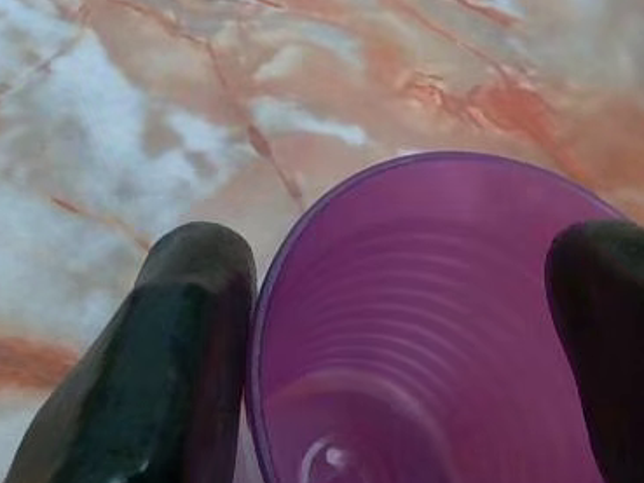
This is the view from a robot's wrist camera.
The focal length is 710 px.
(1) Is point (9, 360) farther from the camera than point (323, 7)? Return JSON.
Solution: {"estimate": false}
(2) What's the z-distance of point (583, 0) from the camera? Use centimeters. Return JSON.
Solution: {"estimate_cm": 29.8}
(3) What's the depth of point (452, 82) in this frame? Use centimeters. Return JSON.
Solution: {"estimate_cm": 25.5}
